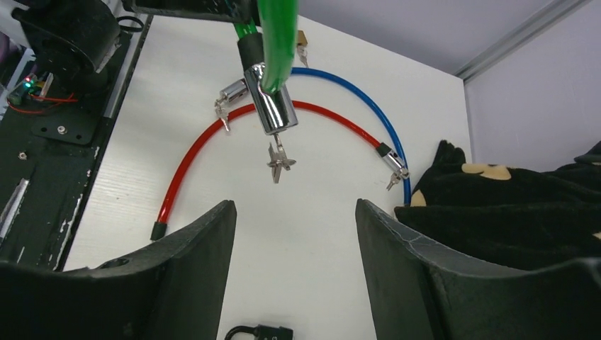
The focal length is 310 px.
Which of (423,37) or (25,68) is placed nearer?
(25,68)

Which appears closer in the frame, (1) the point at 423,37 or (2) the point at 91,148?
(2) the point at 91,148

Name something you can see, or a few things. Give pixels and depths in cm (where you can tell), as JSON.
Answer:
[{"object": "green cable lock", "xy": [271, 35]}, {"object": "key", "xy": [279, 161], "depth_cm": 18.9}, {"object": "black padlock", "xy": [259, 331]}]

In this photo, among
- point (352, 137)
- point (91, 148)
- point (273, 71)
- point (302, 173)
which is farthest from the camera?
point (352, 137)

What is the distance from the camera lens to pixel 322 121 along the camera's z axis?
1.885 feet

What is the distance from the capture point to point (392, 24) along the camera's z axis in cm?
68.1

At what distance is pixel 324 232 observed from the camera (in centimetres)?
50.7

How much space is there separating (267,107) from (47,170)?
0.383 m

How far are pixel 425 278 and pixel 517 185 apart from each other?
1.583 feet

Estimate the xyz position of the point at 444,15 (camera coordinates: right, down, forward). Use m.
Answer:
(0.308, -0.330, 0.646)

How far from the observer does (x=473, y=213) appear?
440mm

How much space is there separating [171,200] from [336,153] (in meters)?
0.292

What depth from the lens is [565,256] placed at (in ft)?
1.188

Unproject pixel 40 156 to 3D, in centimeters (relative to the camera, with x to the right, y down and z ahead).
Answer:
(-33.6, -1.8, 39.4)

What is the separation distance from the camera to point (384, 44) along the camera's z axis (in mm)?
740

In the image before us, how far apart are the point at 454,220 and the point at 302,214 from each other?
230 mm

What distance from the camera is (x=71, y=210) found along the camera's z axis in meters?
0.390

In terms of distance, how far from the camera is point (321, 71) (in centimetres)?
60.2
